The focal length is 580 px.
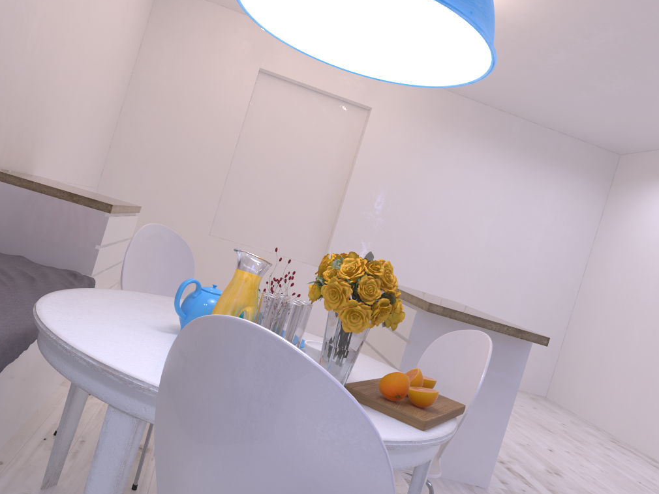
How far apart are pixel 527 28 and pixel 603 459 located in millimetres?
3318

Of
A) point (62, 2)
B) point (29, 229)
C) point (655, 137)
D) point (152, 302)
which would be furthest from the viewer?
point (655, 137)

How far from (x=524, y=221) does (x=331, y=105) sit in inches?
99.2

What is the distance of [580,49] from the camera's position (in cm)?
439

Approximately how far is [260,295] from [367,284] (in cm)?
480

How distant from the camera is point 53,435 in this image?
2124 millimetres

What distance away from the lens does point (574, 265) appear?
6.65 m

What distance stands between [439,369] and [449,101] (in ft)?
15.9

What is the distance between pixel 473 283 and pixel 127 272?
16.0 ft

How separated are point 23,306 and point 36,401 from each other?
56 centimetres

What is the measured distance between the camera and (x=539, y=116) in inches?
244

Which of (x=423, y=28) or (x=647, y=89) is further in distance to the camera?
(x=647, y=89)

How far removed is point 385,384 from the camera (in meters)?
1.36

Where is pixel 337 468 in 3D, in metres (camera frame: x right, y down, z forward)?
(0.01, 0.26, 0.68)

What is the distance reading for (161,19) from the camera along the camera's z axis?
5.67 metres

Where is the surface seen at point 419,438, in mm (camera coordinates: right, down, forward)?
(192, 407, 1229)

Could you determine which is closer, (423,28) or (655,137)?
(423,28)

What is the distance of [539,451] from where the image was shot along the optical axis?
4072mm

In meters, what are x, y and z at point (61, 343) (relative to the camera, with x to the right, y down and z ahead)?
(-0.53, 0.19, 1.15)

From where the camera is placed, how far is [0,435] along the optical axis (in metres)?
1.86

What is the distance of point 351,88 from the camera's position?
19.9 ft

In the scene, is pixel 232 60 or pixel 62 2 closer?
pixel 62 2

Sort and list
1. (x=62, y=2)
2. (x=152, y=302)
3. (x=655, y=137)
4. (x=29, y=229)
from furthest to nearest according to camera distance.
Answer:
1. (x=655, y=137)
2. (x=62, y=2)
3. (x=29, y=229)
4. (x=152, y=302)
